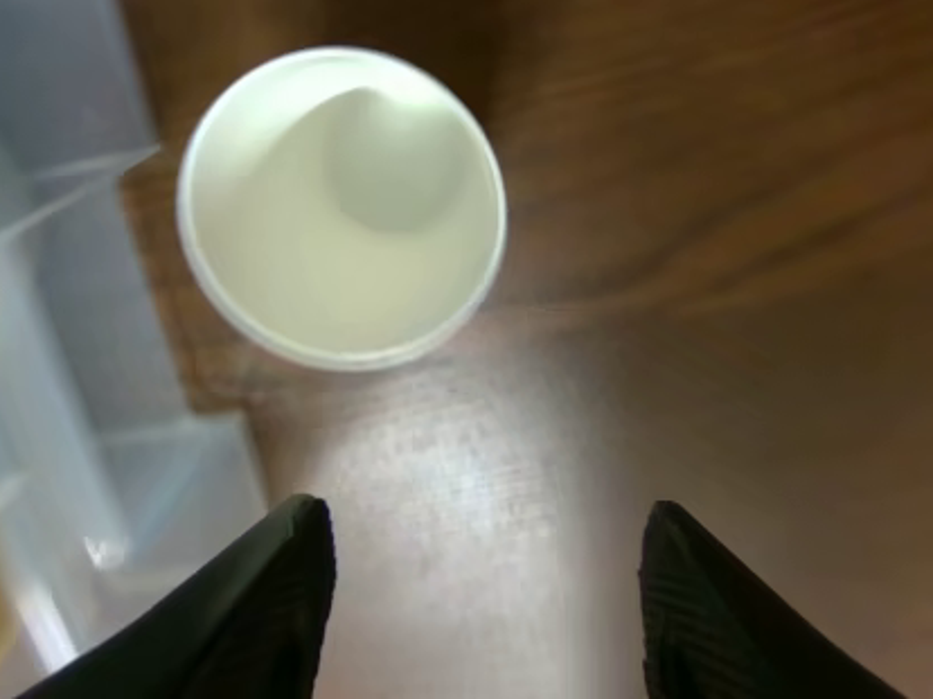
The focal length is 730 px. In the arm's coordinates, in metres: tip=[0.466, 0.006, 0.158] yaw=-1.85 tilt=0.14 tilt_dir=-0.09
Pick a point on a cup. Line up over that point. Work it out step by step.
Cup: at (341, 188)
Going straight down, the gripper lands at: (494, 254)
Error right in the image ≈ -0.052 m
Error up in the image ≈ 0.024 m
Image right, in the arm's axes = (cos(yaw), sin(yaw)) = (cos(-1.85), sin(-1.85)) = (-0.276, -0.961)
Image up, in the arm's axes = (-sin(yaw), cos(yaw)) = (0.961, -0.276)
Move = error right × image right + error up × image up = -0.052 × (-0.276, -0.961) + 0.024 × (0.961, -0.276) = (0.037, 0.043) m
New position = tip + move = (0.466, 0.006) + (0.037, 0.043) = (0.503, 0.049) m
Distance to move = √(0.037² + 0.043²) = 0.057 m
Lined up before moving (within 0.02 m)? 0.057 ≥ 0.02, so no
